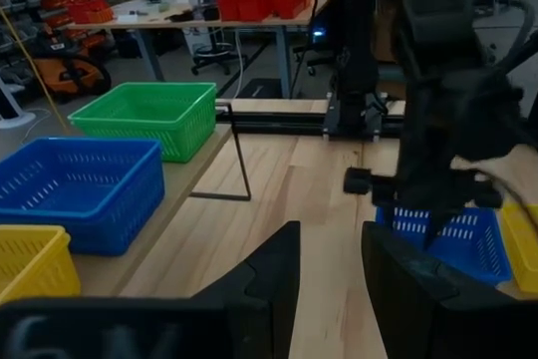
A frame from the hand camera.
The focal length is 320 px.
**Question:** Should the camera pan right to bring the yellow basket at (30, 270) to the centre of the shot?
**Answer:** no

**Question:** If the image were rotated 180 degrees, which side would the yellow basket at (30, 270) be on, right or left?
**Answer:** right

